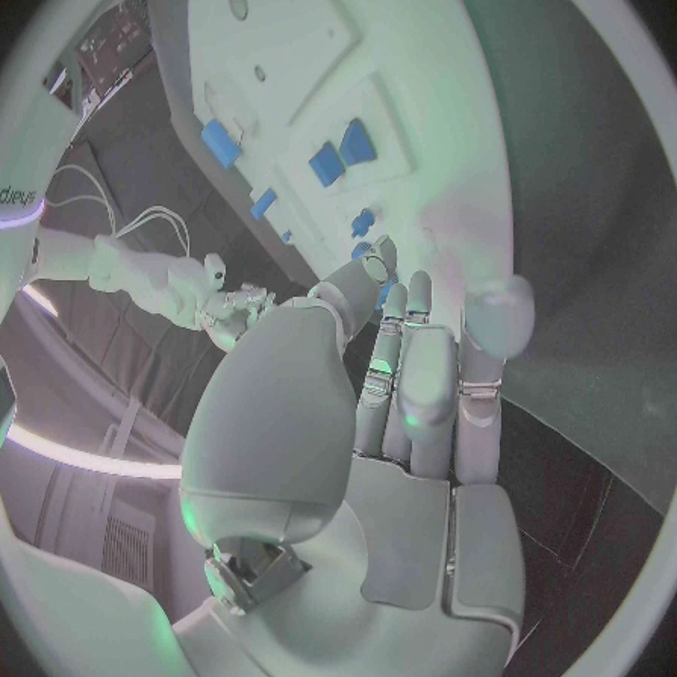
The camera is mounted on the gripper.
<question>What is the distance between pixel (338, 220) and pixel (376, 168), measured point to point, in cm? Digits only.</question>
<answer>9.3</answer>
<question>Along the viewing direction, how far away is pixel (230, 156), in cm? Digits only.</question>
<answer>23.4</answer>
<question>Checking: how far is pixel (338, 220) from my camera right now, in cm? Digits only.</question>
<answer>20.6</answer>
<question>What's the depth of pixel (285, 291) in this frame, in cm? Digits only.</question>
<answer>129.6</answer>
<question>Is the gap between the camera and pixel (376, 168) smaller than 30 centimetres?</question>
<answer>Yes.</answer>
<question>Which is at a greater distance from the camera, pixel (159, 346) or pixel (165, 235)?</question>
<answer>pixel (159, 346)</answer>
